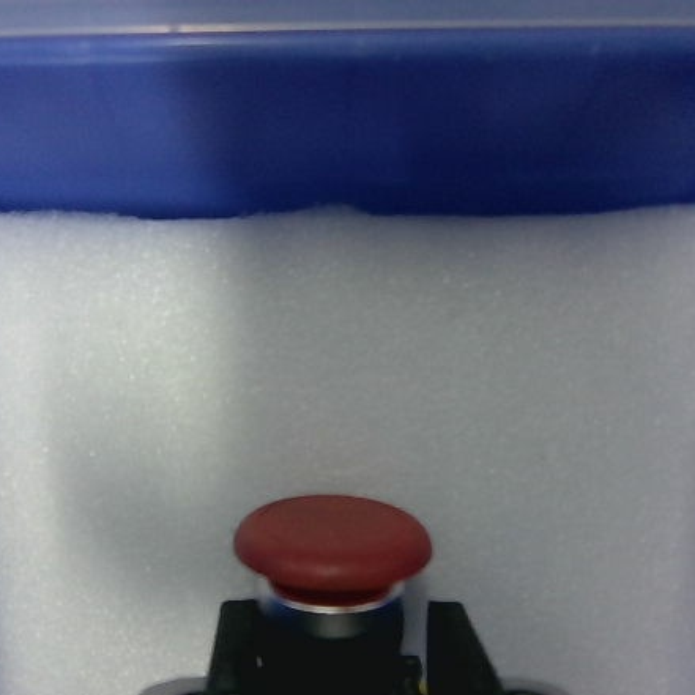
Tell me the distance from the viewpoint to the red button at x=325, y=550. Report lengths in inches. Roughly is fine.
~6 inches
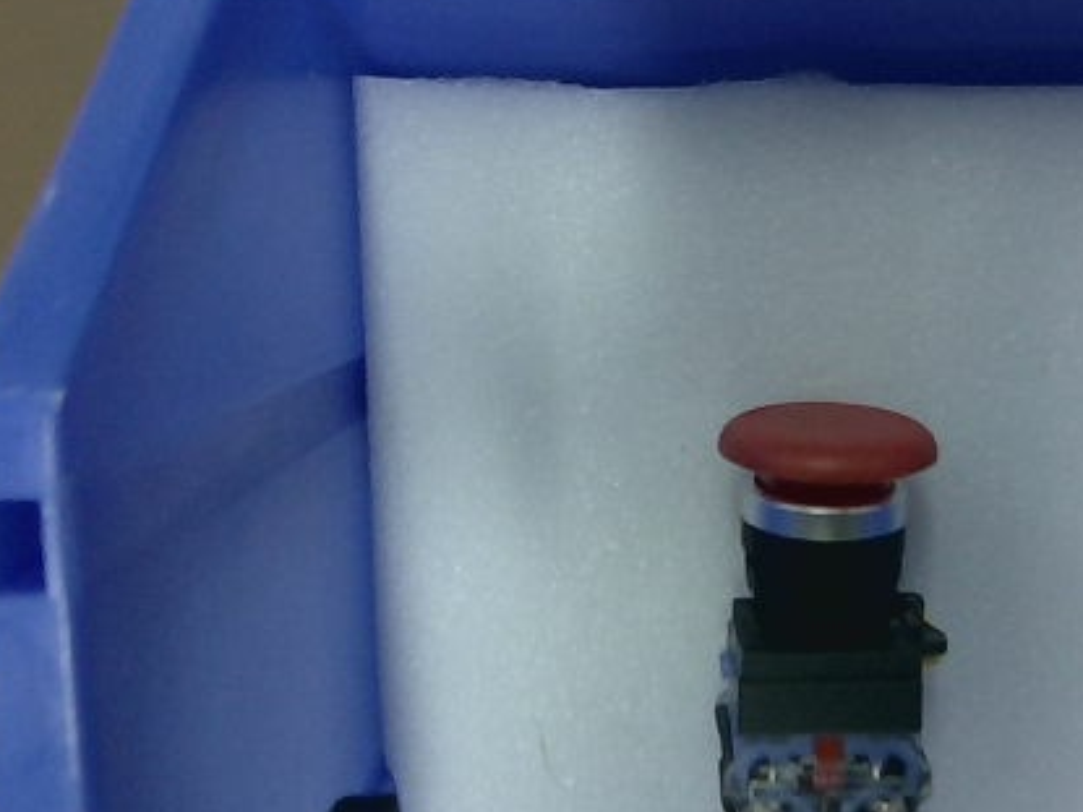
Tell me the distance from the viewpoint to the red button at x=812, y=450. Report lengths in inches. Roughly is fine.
~8 inches
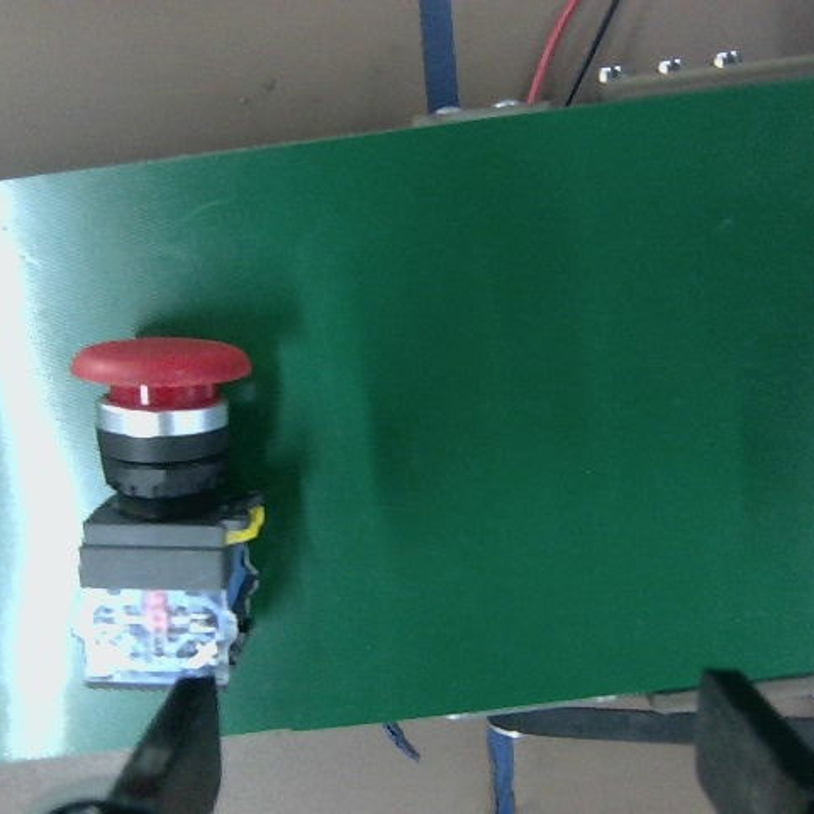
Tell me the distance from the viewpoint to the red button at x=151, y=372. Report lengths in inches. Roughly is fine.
~7 inches
